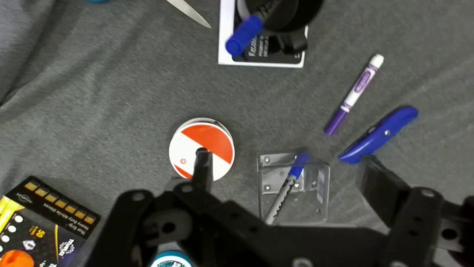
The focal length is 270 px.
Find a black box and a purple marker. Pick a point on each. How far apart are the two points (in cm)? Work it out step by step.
Black box: at (43, 222), depth: about 40.2 cm
Purple marker: at (354, 94), depth: about 41.8 cm
Difference in the image plane: about 50.3 cm
Depth difference = 41.8 - 40.2 = 1.6 cm
Distance = sqrt(difference in the image plane^2 + depth difference^2) = sqrt(50.3^2 + 1.6^2) = 50.3 cm
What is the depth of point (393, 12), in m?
0.396
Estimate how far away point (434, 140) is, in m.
0.465
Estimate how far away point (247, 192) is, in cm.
47.0
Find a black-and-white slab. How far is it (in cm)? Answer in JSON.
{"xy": [264, 53], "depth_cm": 39.5}
